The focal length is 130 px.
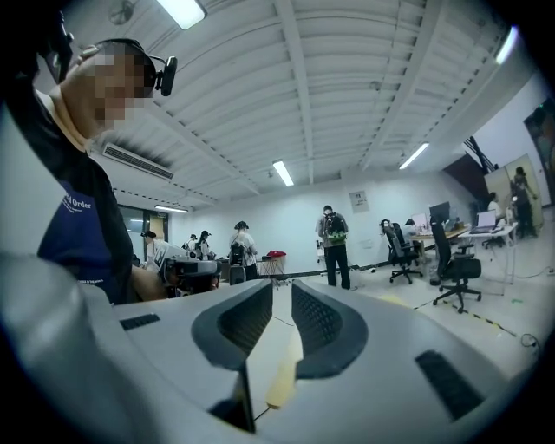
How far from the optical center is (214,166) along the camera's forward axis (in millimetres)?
2703

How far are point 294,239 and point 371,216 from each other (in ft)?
7.464

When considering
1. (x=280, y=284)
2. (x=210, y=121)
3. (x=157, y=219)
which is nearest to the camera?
(x=210, y=121)

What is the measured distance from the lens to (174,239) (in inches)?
173.76

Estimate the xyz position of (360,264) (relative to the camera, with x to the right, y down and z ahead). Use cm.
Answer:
(219.3, 127.6, 306.0)

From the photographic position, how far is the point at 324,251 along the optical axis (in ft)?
7.403

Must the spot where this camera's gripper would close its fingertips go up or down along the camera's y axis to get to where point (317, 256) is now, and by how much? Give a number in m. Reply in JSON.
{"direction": "down", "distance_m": 1.076}

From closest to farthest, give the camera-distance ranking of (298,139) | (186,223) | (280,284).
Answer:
(298,139) < (280,284) < (186,223)

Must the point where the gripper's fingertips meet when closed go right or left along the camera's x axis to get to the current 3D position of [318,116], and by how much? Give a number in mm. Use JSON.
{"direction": "right", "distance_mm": 630}

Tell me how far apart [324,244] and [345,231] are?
0.440 m

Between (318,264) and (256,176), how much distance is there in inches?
118.59

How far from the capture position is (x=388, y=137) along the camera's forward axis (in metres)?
2.031

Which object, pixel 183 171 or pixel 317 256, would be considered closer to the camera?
pixel 183 171

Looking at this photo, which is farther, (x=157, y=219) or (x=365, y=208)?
(x=157, y=219)

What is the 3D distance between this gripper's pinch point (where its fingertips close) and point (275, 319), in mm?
2100

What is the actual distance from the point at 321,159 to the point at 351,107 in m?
1.303

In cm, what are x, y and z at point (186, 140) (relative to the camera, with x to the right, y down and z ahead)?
(-137.9, -114.3, 154.4)

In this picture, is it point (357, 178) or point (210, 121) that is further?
point (357, 178)

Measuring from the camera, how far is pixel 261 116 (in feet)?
5.323

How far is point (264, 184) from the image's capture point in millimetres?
4035

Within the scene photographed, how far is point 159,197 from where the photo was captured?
3646 mm

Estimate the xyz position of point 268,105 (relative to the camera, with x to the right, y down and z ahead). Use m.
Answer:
(-0.136, -1.499, 1.445)

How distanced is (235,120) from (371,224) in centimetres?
383.3

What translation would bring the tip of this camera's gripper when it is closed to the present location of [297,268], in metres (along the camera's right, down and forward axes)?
(0.552, 1.474, 3.567)

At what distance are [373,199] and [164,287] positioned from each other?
13.693 ft

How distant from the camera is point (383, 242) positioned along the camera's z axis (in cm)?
291.4

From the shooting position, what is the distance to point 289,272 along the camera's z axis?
12.168 ft
